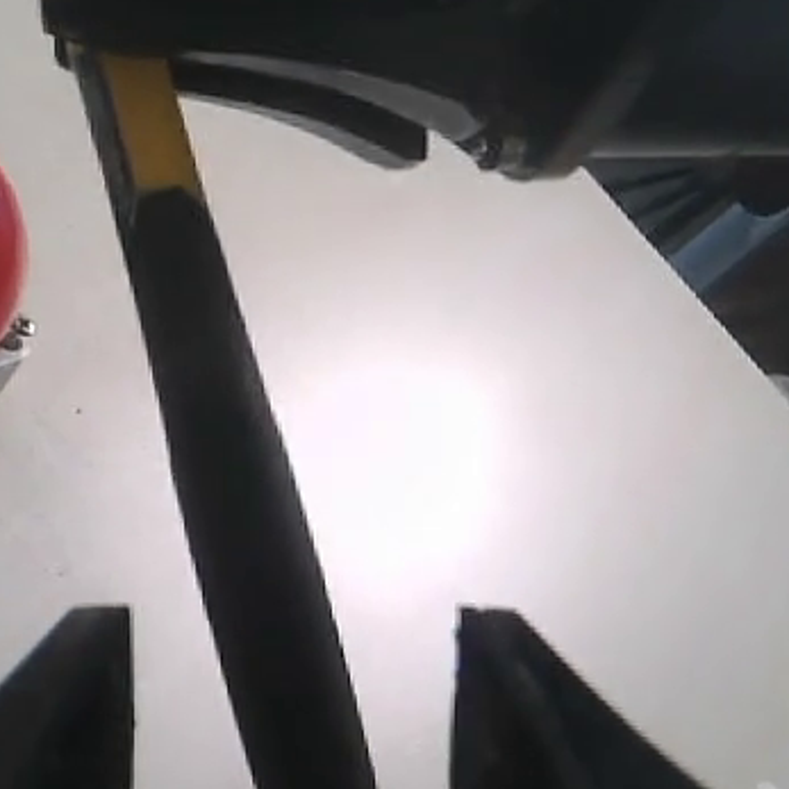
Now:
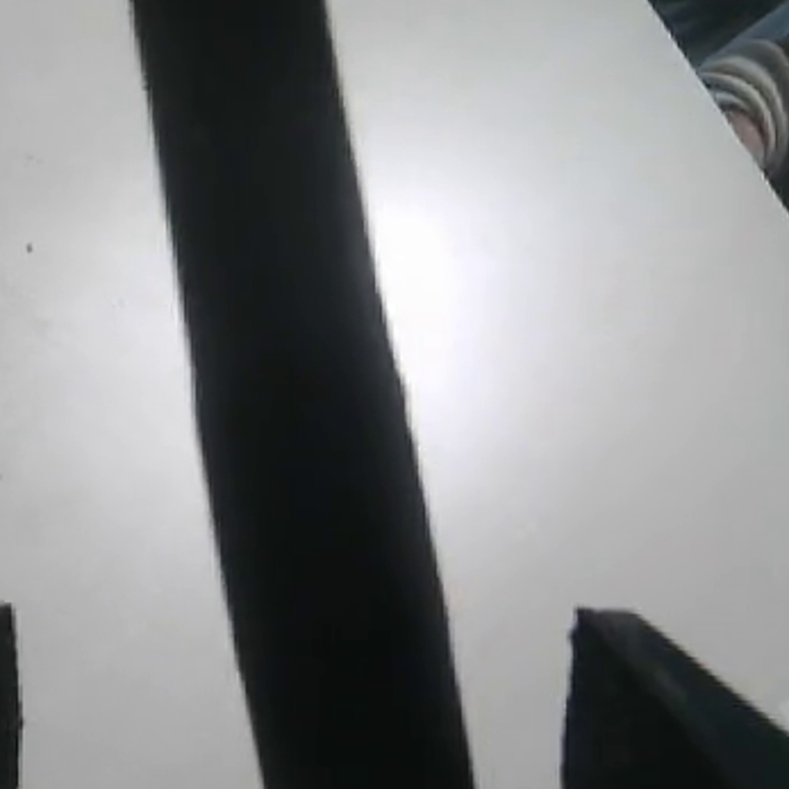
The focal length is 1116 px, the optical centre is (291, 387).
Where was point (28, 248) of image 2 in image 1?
[78, 411]
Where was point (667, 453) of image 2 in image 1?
[635, 564]
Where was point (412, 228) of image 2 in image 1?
[390, 384]
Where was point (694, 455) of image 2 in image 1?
[663, 567]
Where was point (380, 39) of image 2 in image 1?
[359, 238]
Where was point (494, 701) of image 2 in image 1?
hidden
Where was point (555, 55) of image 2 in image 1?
[520, 238]
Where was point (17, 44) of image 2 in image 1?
[67, 265]
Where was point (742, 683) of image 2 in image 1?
[715, 762]
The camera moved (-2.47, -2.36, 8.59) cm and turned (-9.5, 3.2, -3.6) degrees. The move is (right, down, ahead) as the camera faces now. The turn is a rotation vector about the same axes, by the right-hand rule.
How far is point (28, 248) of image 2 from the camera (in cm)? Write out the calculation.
Same point in image 1: (78, 411)
Lens distortion: small
Without the rotation = (78, 411) rotated by (9.5, -3.2, 3.6) degrees = (15, 208)
Disparity in y = 208 - 248 = -40 px
Pixels from centre = 208 - 387 = -179 px
Depth = (focal length · move down - pixels from centre · move ahead) / disparity = (1116 · (-2.36) - (-179) · 8.59) / (-40) = (-2633.76 - (-1537.61)) / (-40) = -1096.15 / (-40) = 27.4 cm
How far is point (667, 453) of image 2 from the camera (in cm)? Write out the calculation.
Same point in image 1: (635, 564)
Lens distortion: small
Without the rotation = (635, 564) rotated by (9.5, -3.2, 3.6) degrees = (558, 395)
Disparity in x = 558 - 667 = -109 px
Pixels from centre = 558 - 291 = 267 px
Depth = (focal length · move right - pixels from centre · move ahead) / disparity = (1116 · (-2.47) - 267 · 8.59) / (-109) = (-2756.52 - 2293.53) / (-109) = -5050.05 / (-109) = 46.3 cm
